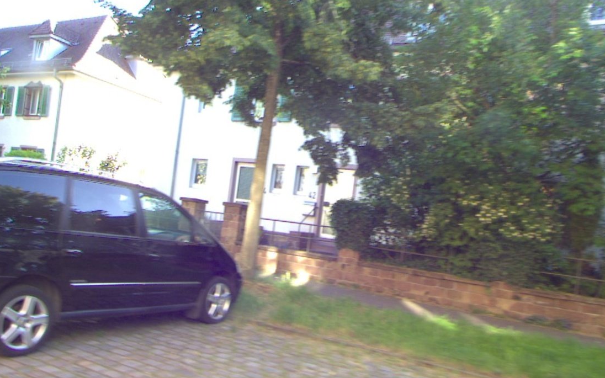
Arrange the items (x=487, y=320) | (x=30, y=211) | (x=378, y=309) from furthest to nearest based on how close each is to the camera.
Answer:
(x=487, y=320) > (x=378, y=309) > (x=30, y=211)

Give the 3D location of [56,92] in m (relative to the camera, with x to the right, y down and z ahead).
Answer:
(-11.07, -4.16, 24.24)

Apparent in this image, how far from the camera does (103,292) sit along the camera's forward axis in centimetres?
541

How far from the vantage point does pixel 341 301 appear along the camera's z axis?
30.1 feet

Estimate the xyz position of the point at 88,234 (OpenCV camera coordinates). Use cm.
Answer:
(-213, 44, 529)

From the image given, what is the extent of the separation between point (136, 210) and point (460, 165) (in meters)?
6.58

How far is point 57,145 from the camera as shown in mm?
23821

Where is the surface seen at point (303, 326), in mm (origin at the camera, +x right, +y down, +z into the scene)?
(11, 1758, 7149)

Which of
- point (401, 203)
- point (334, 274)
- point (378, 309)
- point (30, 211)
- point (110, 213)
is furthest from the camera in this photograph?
point (334, 274)

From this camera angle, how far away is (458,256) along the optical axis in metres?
12.2

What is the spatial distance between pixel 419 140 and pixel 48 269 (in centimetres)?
789

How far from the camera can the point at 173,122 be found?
20.7 metres

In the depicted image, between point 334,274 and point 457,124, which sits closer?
point 457,124

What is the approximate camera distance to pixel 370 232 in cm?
1235

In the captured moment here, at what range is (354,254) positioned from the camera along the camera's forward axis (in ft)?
40.7

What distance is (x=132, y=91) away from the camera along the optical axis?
26.2 meters

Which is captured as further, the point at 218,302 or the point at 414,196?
the point at 414,196

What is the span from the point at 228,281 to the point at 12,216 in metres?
3.12

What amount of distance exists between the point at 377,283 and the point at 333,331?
504 centimetres

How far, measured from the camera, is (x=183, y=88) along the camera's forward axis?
7495 mm

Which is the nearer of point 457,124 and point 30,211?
point 30,211

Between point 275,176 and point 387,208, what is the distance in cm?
619

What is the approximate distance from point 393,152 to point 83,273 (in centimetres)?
748
